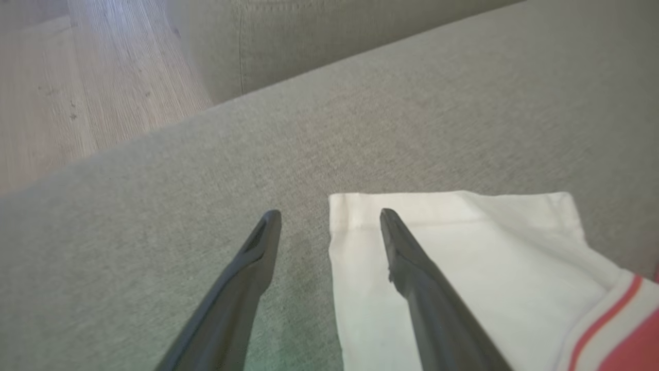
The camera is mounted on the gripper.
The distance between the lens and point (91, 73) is 553 millimeters.
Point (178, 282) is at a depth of 107 millimeters.
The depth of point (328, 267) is 112 millimeters.
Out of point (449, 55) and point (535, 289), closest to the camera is point (535, 289).
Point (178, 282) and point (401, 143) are 128 millimeters apart.
